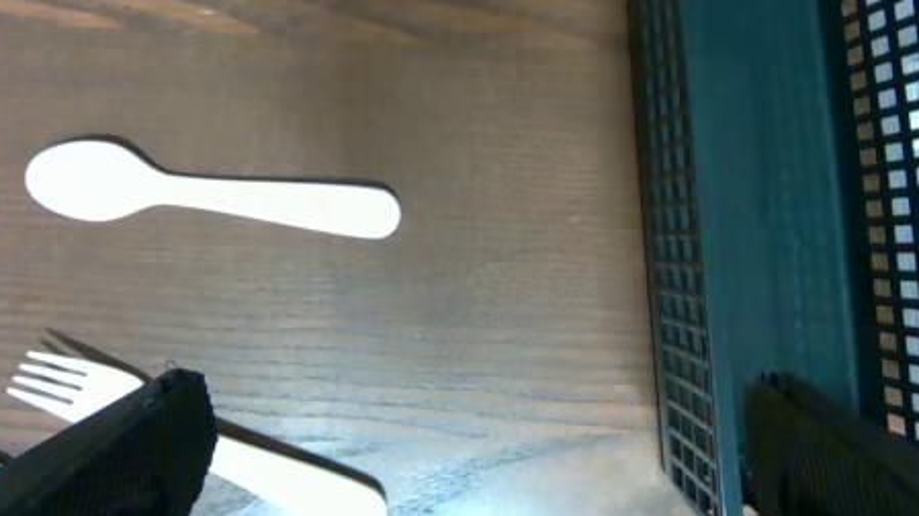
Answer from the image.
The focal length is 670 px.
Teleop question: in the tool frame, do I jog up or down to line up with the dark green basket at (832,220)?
down

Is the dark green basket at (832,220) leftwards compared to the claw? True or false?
False

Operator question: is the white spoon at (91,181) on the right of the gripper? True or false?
False

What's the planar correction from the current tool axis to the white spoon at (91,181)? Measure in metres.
0.165 left / 0.058 down

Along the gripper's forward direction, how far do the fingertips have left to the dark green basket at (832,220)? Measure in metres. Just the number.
0.214

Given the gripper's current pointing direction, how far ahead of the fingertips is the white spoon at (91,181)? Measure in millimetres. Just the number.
185

